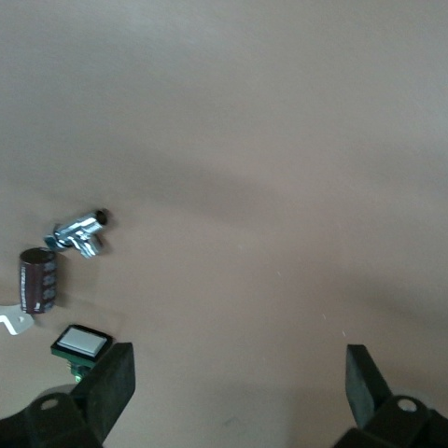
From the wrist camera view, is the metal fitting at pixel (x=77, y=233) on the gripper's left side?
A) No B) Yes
B) Yes
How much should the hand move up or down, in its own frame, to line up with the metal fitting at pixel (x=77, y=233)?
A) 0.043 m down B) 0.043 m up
B) 0.043 m up
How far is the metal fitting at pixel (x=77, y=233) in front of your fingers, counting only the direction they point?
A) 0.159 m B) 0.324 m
A) 0.159 m
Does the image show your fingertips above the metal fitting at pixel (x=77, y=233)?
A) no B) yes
A) no
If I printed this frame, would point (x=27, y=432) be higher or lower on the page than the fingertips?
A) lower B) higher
A) lower
